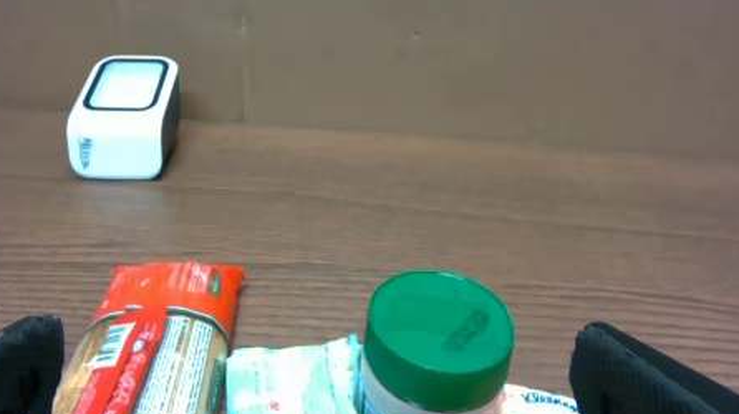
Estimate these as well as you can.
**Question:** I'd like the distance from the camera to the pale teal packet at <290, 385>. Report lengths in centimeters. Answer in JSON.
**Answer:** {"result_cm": 27.7}

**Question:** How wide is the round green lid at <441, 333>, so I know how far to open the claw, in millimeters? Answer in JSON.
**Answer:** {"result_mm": 61}

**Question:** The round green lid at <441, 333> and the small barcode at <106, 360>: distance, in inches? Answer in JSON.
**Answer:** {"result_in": 6.5}

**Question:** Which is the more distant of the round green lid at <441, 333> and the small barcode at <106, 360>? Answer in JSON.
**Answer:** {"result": "small barcode"}

